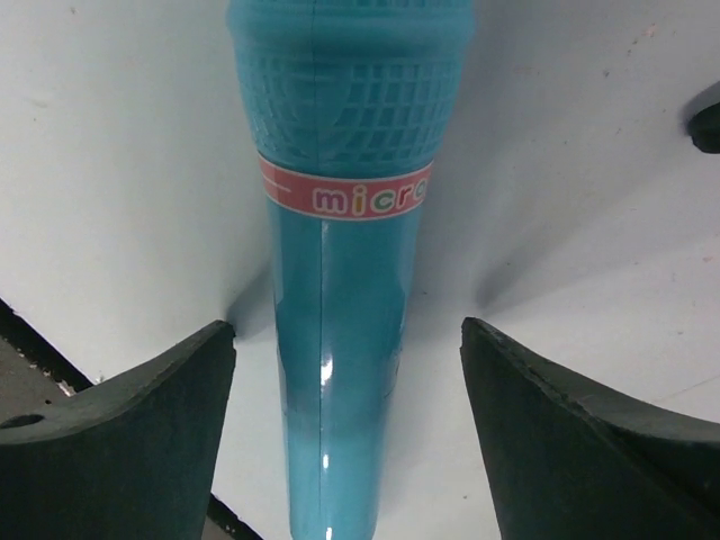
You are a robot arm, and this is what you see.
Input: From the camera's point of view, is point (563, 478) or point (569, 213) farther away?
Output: Point (569, 213) is more distant.
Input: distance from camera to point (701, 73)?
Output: It's 13 cm away.
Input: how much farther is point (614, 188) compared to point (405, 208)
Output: Depth difference is 4 cm.
